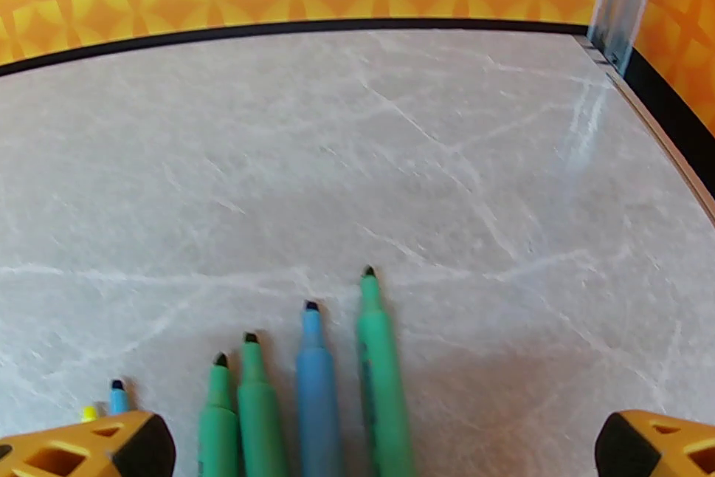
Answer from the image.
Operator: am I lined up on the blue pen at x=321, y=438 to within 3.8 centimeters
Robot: no
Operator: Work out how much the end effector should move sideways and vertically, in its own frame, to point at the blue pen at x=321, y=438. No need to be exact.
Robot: left by 2 centimeters / down by 6 centimeters
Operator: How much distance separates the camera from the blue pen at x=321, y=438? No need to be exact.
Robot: 16 centimeters
